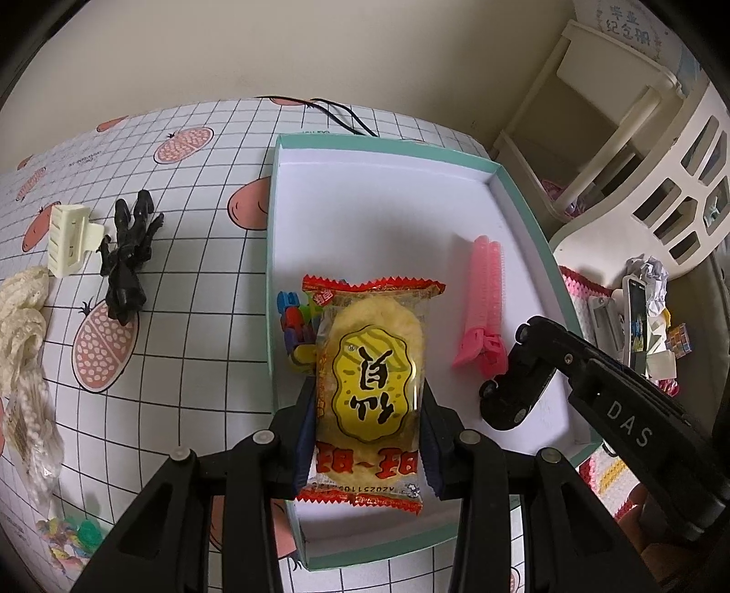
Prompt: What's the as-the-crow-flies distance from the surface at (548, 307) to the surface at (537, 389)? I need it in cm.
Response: 10.7 cm

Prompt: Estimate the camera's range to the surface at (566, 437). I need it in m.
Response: 0.173 m

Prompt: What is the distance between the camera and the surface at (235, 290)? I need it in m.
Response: 0.164 m

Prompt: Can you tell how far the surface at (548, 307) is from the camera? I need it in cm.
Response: 21.1 cm

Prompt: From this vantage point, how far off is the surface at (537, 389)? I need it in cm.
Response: 14.0 cm

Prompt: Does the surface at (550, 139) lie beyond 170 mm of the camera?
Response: yes

